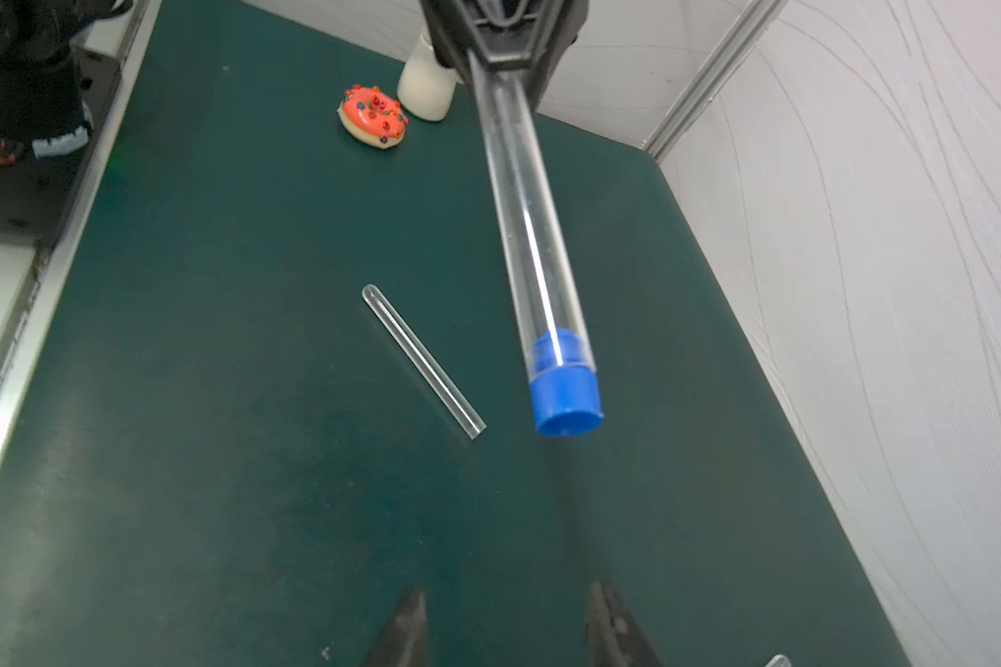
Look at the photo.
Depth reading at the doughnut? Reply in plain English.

The doughnut sits about 528 mm away.

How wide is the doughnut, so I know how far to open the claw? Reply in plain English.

Probably around 75 mm.

